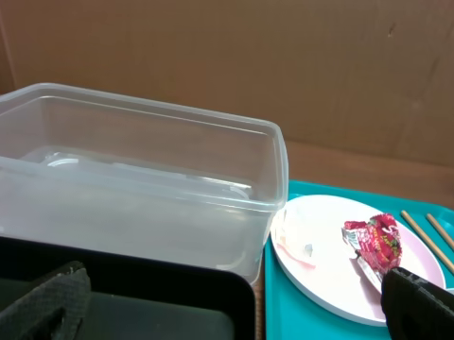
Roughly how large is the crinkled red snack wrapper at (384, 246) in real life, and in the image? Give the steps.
True size ≈ 6.2 cm
Edges: (363, 222), (399, 263)
Size in pixels = √((399 − 363)² + (263 − 222)²) = 55 px
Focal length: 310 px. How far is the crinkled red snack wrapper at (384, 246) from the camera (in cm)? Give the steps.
Depth = focal length × true size / size in pixels = 310 × 6.2 / 55 = 34.9 cm
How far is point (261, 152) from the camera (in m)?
0.399
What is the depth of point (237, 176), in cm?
42.9
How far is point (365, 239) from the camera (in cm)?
33.9
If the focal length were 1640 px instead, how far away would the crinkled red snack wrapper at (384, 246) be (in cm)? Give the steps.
Depth = focal length × true size / size in pixels = 1640 × 6.2 / 55 = 184.9 cm
